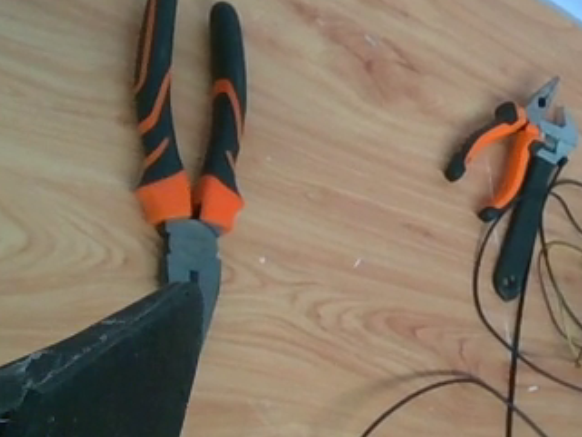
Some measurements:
Q1. Tell me how far into the scene pixel (x=78, y=267) sits, measured from the camera. Give it in centimetres.
A1. About 34.9cm

Q2. what depth is pixel (x=298, y=367) at
Give it in centimetres.
A2. About 39.3cm

Q3. Which of these is closer to the viewer: pixel (x=46, y=254) or pixel (x=479, y=394)?
A3. Pixel (x=46, y=254)

Q4. How far away does pixel (x=486, y=98) sit from the point where this was shot in centimetres?
A4. About 53.9cm

Q5. How far is pixel (x=479, y=394) away from pixel (x=78, y=267) in centimetres?
A5. About 26.2cm

Q6. Tell me the distance between the camera and pixel (x=82, y=71). Give it in centimetres.
A6. About 37.7cm

Q7. camera to pixel (x=515, y=222) distance pls
Give it in centimetres.
A7. About 50.8cm

Q8. what is distance between pixel (x=298, y=367) and pixel (x=515, y=222)
Give it in centimetres.
A8. About 21.4cm

